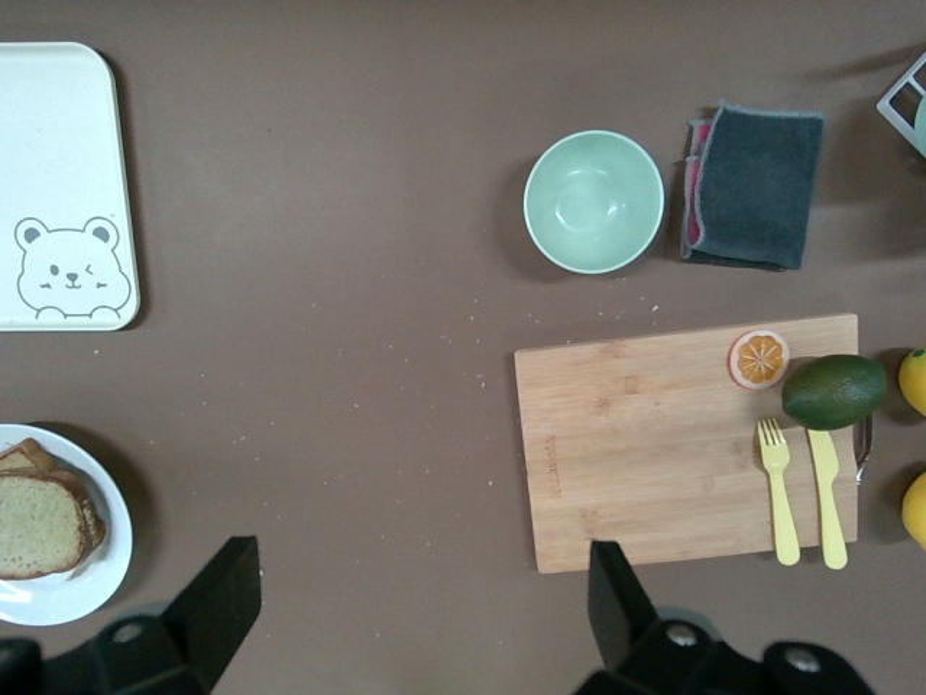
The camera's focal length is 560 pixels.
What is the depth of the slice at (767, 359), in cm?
53.2
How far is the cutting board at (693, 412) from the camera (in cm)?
59.0
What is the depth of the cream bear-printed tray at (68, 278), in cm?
53.6
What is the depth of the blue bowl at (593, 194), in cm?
48.5
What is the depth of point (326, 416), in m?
0.580
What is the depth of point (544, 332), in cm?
55.6
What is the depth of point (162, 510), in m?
0.606
